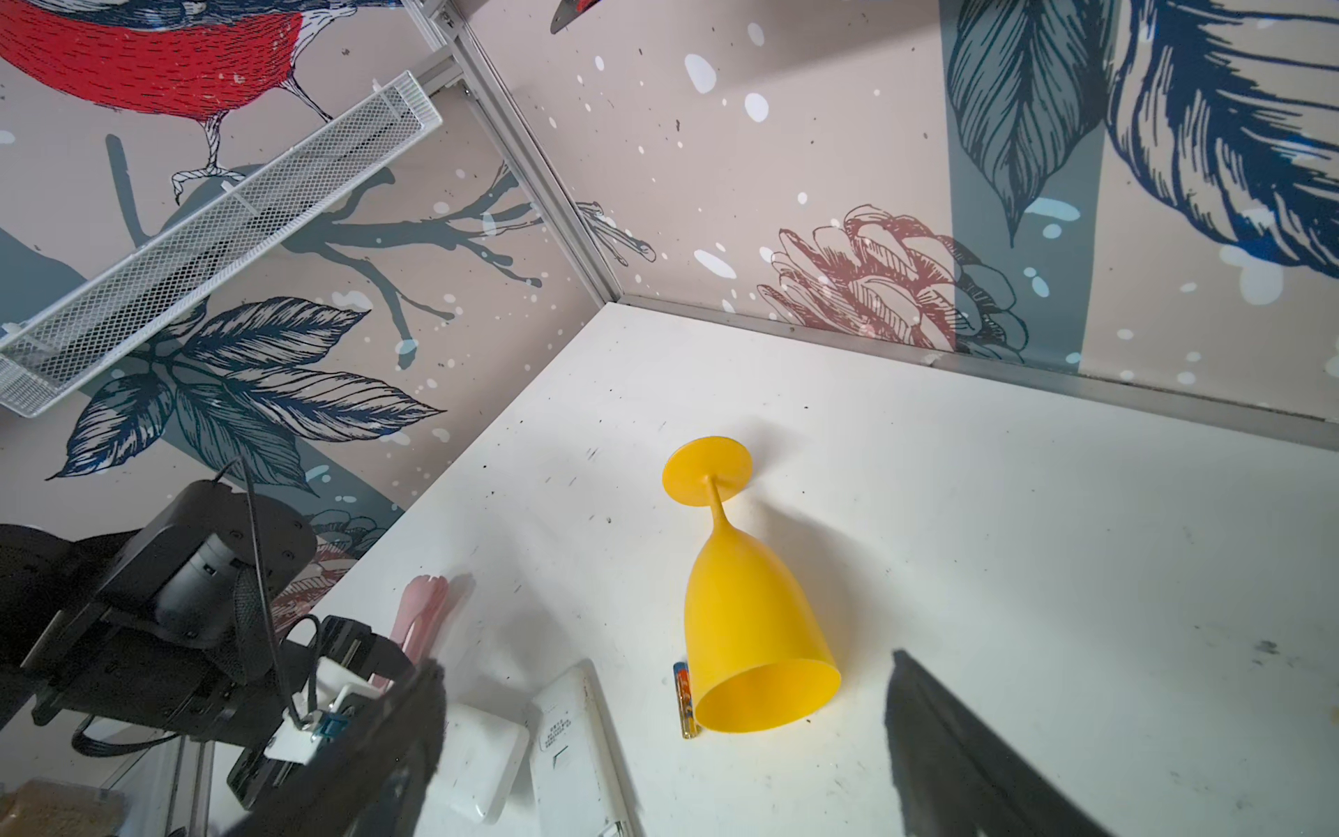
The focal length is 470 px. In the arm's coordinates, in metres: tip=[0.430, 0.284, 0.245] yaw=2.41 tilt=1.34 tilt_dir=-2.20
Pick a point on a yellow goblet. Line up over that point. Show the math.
Yellow goblet: at (752, 638)
Spot straight below the gripper: below the image
Gap right in the image ≈ -0.016 m
Gap up in the image ≈ 0.073 m
Image right, in the arm's axes = (cos(yaw), sin(yaw)) = (cos(2.41), sin(2.41)) = (-0.744, 0.668)
Image up, in the arm's axes = (-sin(yaw), cos(yaw)) = (-0.668, -0.744)
Move = gap right × image right + gap up × image up = -0.016 × (-0.744, 0.668) + 0.073 × (-0.668, -0.744) = (-0.037, -0.065) m
Goal = tip + move = (0.430, 0.284) + (-0.037, -0.065) = (0.393, 0.219) m
Length of the move = √((-0.037)² + (-0.065)²) = 0.075 m
Already lined up (within 0.02 m)? 0.075 ≥ 0.02, so no
